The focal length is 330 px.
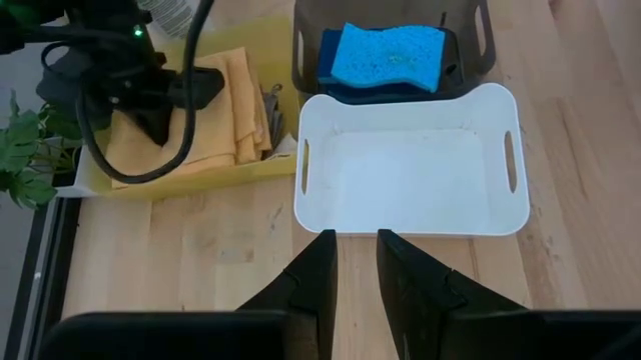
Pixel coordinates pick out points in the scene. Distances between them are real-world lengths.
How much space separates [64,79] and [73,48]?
0.099 ft

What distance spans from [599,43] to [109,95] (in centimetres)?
51.8

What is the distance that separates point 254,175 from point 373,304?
19.0 cm

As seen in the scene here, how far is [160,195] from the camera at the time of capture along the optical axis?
399mm

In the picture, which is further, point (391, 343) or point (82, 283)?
point (82, 283)

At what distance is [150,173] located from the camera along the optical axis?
33.6 cm

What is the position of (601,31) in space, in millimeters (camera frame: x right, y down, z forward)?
(313, -171, 362)

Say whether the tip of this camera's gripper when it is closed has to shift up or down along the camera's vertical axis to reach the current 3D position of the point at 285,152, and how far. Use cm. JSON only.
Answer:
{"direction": "up", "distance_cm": 5.4}

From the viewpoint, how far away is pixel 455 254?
329mm

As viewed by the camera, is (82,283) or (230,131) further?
(82,283)

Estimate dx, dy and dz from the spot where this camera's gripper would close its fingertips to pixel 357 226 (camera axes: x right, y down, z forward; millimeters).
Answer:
(27, 28, 244)

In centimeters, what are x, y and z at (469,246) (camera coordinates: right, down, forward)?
(14.8, 6.4, 32.8)

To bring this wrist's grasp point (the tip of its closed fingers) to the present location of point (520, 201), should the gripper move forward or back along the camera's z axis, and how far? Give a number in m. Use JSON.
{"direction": "forward", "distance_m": 0.154}

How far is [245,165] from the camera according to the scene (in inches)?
13.33

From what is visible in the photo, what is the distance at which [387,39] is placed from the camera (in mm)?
328

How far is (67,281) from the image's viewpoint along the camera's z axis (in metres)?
0.409

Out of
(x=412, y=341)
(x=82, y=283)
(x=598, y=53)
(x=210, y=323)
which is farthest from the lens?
(x=82, y=283)

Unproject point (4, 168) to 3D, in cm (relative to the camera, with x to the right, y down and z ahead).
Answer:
(-31.3, -1.4, 31.6)

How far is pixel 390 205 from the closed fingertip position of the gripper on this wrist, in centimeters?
25.1

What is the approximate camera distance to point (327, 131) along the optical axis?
36.8 cm

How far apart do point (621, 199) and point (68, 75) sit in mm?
532

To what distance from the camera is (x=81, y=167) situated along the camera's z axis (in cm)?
37.0

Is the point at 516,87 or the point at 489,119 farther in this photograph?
the point at 516,87

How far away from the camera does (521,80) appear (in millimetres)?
365

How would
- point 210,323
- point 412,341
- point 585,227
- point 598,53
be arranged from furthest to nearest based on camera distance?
point 598,53, point 585,227, point 412,341, point 210,323

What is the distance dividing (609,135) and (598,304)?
17.0 cm

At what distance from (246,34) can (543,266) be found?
1.360ft
